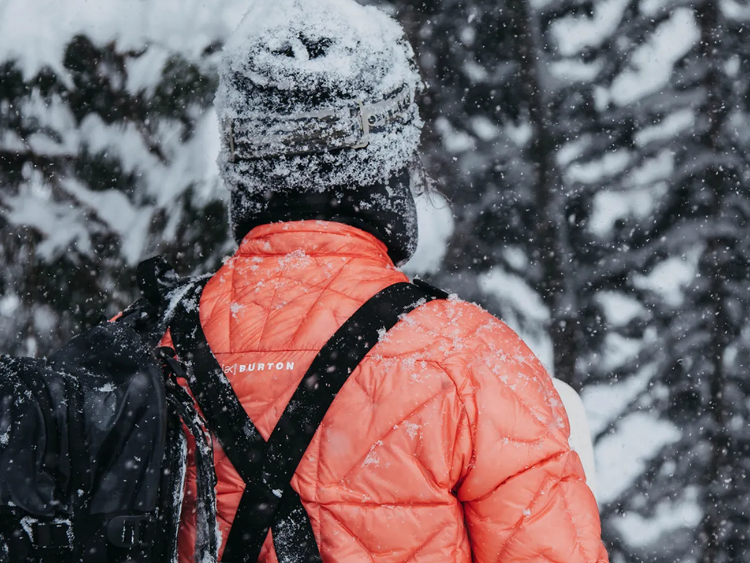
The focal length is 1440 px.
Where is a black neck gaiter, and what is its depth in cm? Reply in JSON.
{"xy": [341, 206], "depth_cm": 146.8}
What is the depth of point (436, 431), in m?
1.372
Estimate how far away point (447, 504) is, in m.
1.399
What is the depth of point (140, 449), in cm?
134.8
